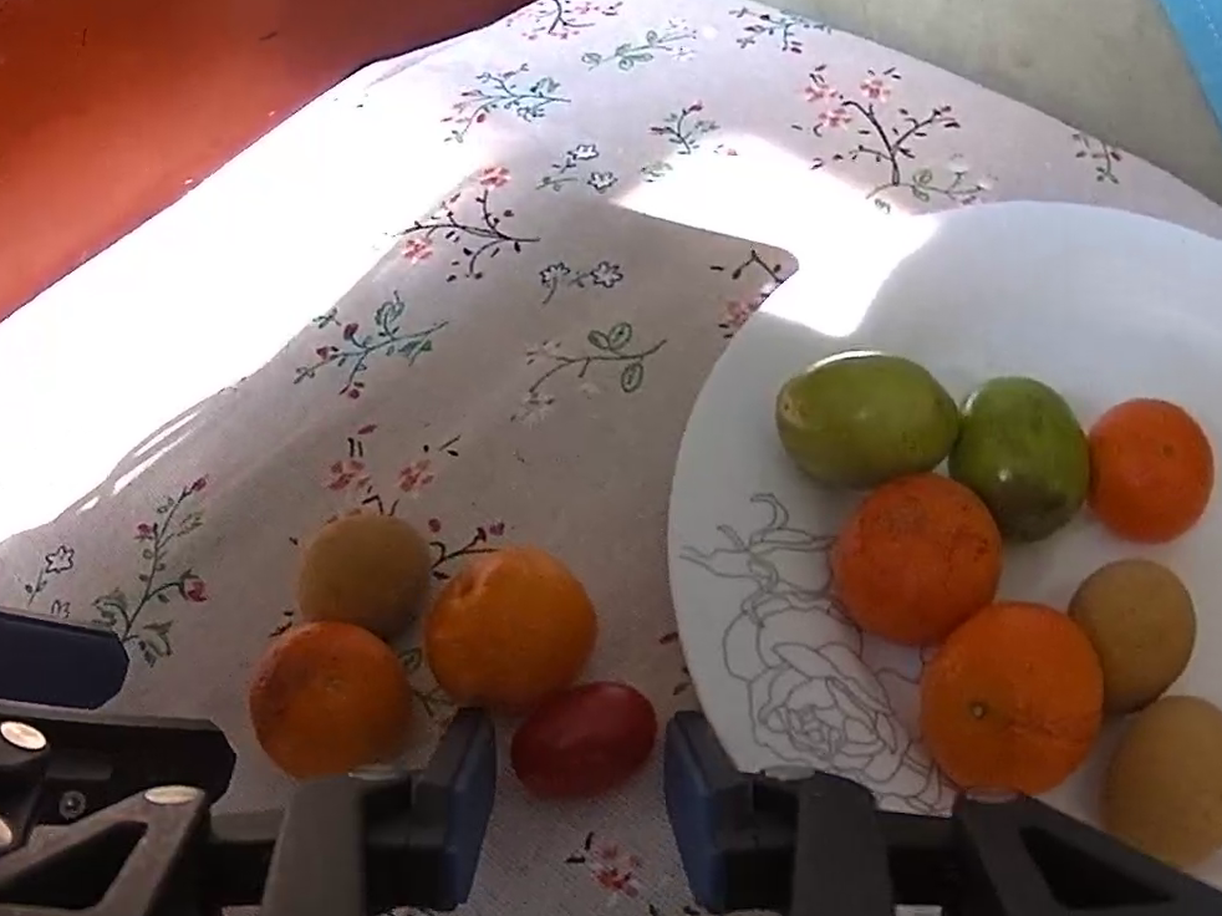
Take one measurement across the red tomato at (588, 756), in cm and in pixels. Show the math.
Physical span ~ 2.0 cm
Edge pixels: (566, 690), (601, 793)
Span in the image = sqrt((601 - 566)**2 + (793 - 690)**2) = 109 px
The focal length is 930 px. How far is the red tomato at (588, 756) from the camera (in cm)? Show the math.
Depth = focal length * physical span / span in the image = 930 * 2.0 / 109 = 17.1 cm
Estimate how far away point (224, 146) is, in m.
0.327
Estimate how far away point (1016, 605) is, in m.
0.144
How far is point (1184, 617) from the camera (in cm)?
13.9
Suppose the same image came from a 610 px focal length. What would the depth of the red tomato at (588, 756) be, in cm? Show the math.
Depth = focal length * physical span / span in the image = 610 * 2.0 / 109 = 11.2 cm
